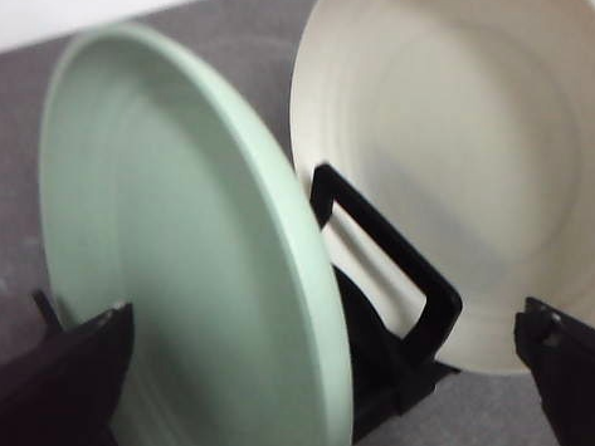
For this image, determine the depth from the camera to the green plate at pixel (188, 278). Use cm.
21.2 cm

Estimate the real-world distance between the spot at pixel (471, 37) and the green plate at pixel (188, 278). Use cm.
15.4 cm

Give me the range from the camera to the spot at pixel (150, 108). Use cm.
20.1 cm

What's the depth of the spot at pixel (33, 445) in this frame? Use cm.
9.6 cm

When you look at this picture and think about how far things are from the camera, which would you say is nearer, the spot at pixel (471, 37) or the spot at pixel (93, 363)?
The spot at pixel (93, 363)

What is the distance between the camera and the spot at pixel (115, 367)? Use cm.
12.1 cm

